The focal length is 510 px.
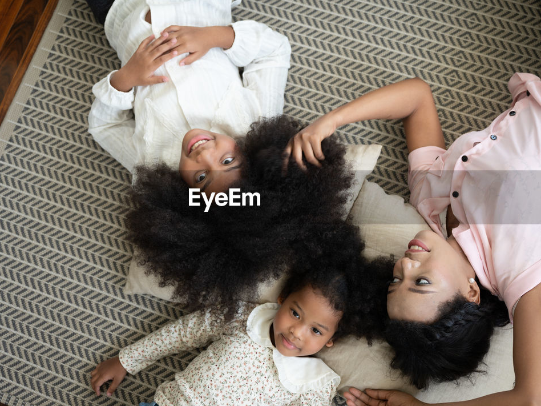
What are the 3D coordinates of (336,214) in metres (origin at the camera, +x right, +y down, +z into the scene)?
(0.15, 0.03, 1.17)

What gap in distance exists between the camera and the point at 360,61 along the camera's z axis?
1423mm

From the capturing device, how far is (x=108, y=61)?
146cm

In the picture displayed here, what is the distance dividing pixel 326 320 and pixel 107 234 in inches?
25.6

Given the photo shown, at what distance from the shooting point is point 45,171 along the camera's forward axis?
4.65 ft

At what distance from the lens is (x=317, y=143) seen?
3.69 ft

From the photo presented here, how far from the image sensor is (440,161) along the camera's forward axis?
121 centimetres

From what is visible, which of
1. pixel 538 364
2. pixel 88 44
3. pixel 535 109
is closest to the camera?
pixel 538 364

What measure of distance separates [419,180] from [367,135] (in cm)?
22

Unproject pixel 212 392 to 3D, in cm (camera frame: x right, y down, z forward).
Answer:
(-13, 43, 116)

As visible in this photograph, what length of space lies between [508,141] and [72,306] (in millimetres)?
1173

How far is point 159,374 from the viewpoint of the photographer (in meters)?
1.33

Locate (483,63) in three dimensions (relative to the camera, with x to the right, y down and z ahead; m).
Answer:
(0.60, -0.39, 1.41)

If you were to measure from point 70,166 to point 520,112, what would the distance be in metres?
1.18

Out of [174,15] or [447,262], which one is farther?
[174,15]

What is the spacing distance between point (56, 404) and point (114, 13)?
40.7 inches

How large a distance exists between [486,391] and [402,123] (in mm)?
707

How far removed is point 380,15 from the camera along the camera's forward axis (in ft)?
4.72

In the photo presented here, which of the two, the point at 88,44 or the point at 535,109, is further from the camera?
the point at 88,44

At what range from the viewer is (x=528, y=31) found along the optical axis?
55.6 inches

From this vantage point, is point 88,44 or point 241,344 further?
point 88,44

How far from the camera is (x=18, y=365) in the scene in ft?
4.42

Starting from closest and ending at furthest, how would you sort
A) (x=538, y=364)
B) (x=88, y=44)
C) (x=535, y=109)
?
(x=538, y=364) → (x=535, y=109) → (x=88, y=44)
